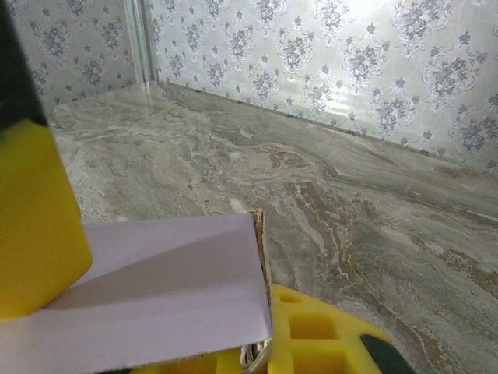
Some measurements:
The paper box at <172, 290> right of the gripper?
Nope.

